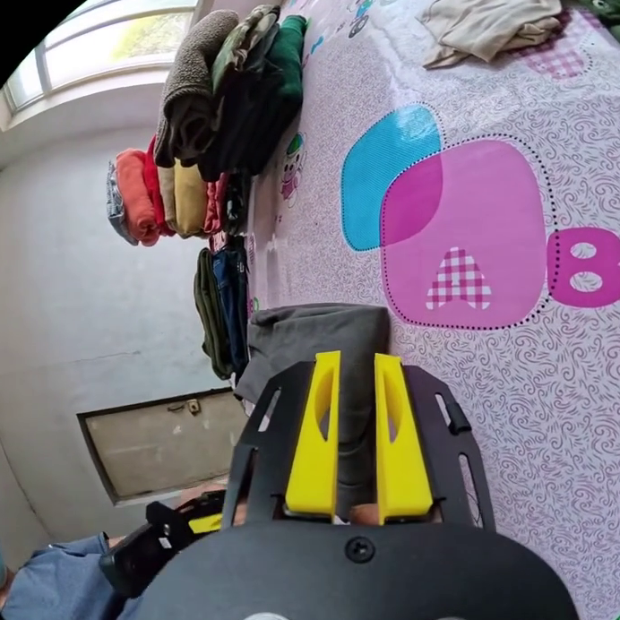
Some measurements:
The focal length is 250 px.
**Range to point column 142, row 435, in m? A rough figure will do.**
1.86 meters

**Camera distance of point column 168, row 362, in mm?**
1946 millimeters

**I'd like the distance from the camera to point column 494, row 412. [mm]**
125 millimeters

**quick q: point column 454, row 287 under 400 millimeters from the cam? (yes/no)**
yes

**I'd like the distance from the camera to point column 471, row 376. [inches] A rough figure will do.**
6 inches

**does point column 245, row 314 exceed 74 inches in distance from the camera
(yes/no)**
no

